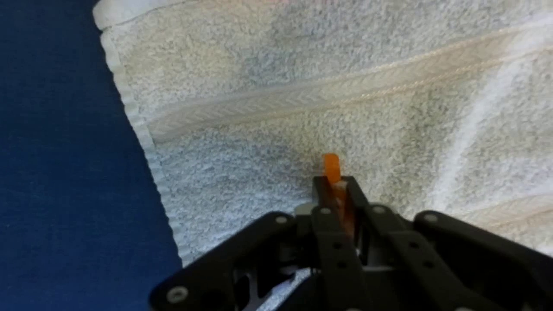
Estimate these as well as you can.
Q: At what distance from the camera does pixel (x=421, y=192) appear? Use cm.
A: Approx. 17.7 cm
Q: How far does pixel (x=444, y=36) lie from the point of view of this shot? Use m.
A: Approx. 0.158 m
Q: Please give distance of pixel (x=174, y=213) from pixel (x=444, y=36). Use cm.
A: Approx. 17.2 cm
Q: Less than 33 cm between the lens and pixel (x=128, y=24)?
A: Yes
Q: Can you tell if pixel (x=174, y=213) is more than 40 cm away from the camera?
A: No
